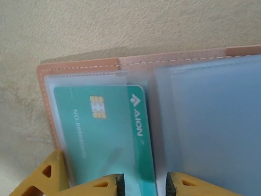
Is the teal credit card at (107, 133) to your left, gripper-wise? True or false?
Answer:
true
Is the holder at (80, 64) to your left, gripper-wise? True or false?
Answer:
true
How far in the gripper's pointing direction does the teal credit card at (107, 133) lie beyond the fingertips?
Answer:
1.8 cm
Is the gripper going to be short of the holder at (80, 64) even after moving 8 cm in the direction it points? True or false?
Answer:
false
